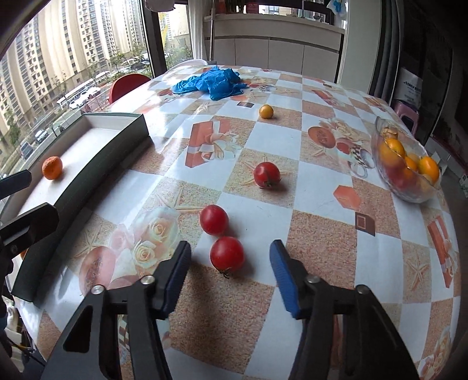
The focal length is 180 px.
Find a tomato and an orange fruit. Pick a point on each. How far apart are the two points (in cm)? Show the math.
Tomato: pixel (213, 218), depth: about 12.3 cm
Orange fruit: pixel (265, 111), depth: about 22.7 cm
Difference across the image: about 15.0 cm
Depth difference = 22.7 - 12.3 = 10.4 cm
Straight-line distance = sqrt(difference across the image^2 + depth difference^2) = sqrt(15.0^2 + 10.4^2) = 18.3 cm
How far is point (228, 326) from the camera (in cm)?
9.4
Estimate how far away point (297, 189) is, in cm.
15.7
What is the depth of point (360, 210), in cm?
13.9
